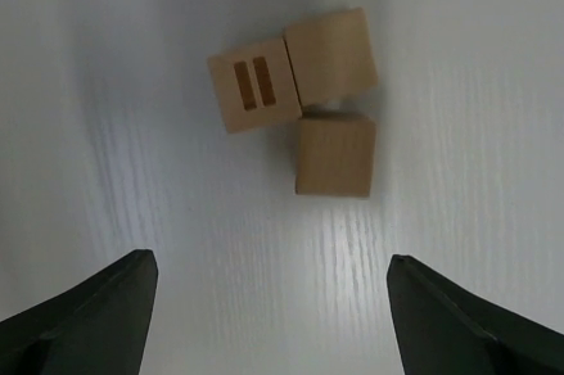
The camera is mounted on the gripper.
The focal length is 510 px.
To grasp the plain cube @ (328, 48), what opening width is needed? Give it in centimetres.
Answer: 2.9
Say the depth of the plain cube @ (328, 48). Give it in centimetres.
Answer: 18.2
